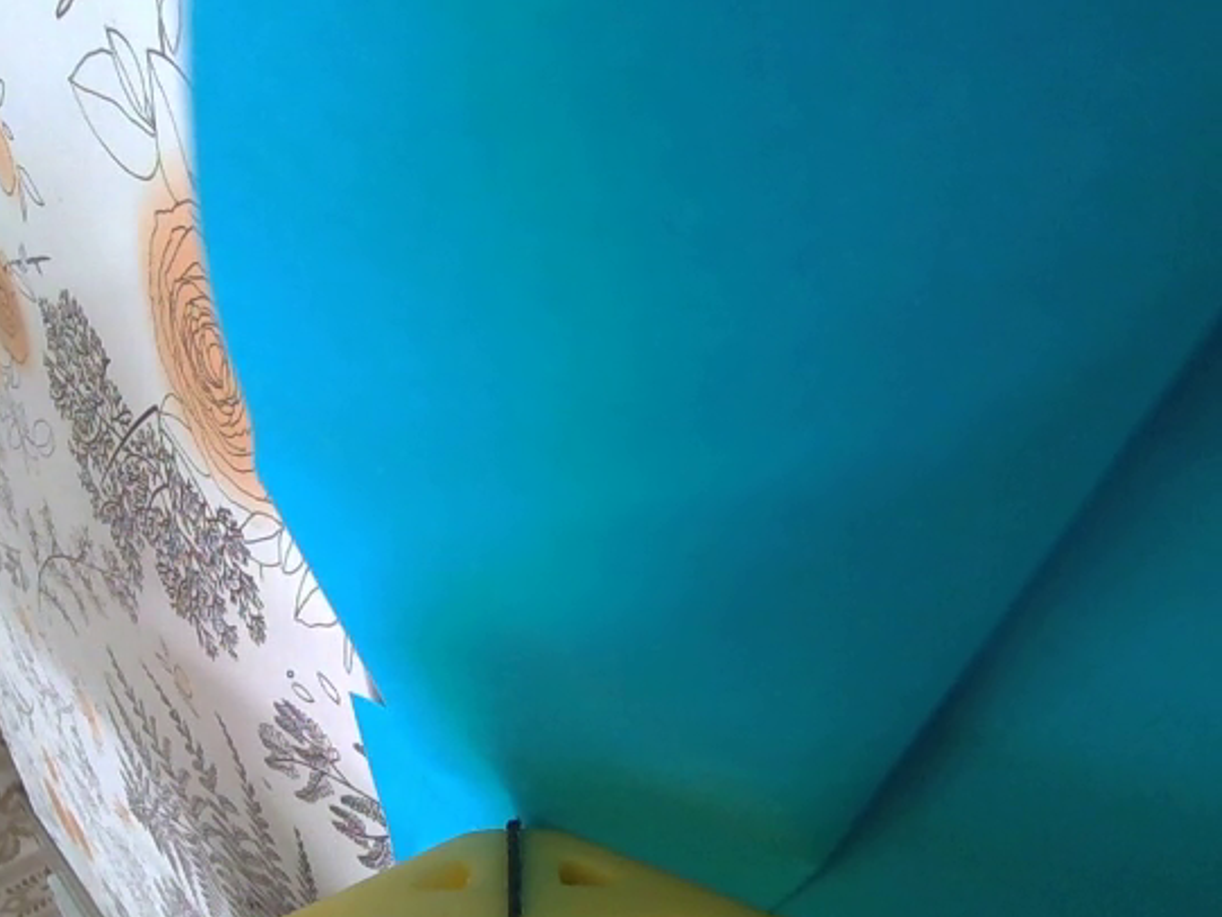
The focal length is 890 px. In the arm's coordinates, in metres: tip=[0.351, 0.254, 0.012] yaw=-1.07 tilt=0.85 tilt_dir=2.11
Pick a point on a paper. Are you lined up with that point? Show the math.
Paper: pixel (726, 400)
Spot straight below the gripper: (540, 853)
Gap right in the picture ≈ 0.018 m
Gap up in the picture ≈ 0.056 m
Picture right, in the arm's axes = (cos(yaw), sin(yaw)) = (cos(-1.07), sin(-1.07)) = (0.480, -0.877)
Picture up, in the arm's axes = (-sin(yaw), cos(yaw)) = (0.877, 0.480)
Move = gap right · picture right + gap up · picture up = 0.018 · (0.480, -0.877) + 0.056 · (0.877, 0.480) = (0.058, 0.011) m
Target = tip + move = (0.351, 0.254) + (0.058, 0.011) = (0.409, 0.265) m
Length of the move = √(0.058² + 0.011²) = 0.059 m
Lined up (within 0.02 m)? 0.059 ≥ 0.02, so no
